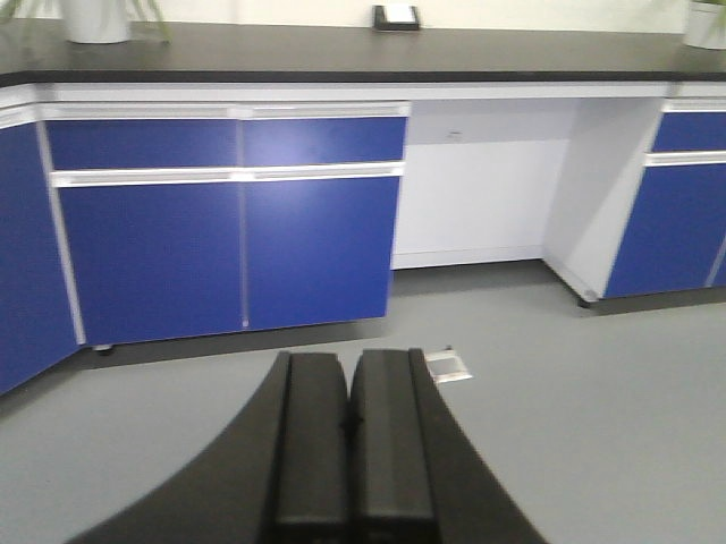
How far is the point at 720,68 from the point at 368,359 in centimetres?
173.8

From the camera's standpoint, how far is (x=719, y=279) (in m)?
1.803

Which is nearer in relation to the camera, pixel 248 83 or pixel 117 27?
pixel 248 83

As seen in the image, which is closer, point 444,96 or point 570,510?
point 570,510

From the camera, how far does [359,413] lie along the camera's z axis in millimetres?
102

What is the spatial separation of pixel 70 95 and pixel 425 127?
991mm

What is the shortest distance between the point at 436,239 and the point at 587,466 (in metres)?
0.882

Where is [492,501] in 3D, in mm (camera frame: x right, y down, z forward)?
(21, 36, 80)

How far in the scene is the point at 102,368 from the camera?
57.78 inches

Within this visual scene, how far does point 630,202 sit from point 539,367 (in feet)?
1.755

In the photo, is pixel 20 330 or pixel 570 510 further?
pixel 20 330

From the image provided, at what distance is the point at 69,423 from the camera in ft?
4.245

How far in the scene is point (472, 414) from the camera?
1.369 metres

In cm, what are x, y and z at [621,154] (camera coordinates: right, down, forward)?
(77.7, -26.8, 160.5)

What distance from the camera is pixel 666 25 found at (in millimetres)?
2128

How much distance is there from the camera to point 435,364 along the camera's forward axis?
153.2cm

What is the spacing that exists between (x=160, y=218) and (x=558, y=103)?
4.127 feet

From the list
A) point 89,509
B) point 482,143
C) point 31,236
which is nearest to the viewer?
point 89,509

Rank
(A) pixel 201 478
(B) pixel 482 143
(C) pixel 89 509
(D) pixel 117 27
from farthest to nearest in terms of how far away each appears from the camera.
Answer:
(B) pixel 482 143 > (D) pixel 117 27 > (C) pixel 89 509 > (A) pixel 201 478

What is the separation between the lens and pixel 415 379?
11.2 cm

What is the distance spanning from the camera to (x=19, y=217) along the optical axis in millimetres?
1166

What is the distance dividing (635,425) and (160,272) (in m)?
1.209

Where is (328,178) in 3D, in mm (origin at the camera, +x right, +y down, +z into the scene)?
(-50, -169, 1347)
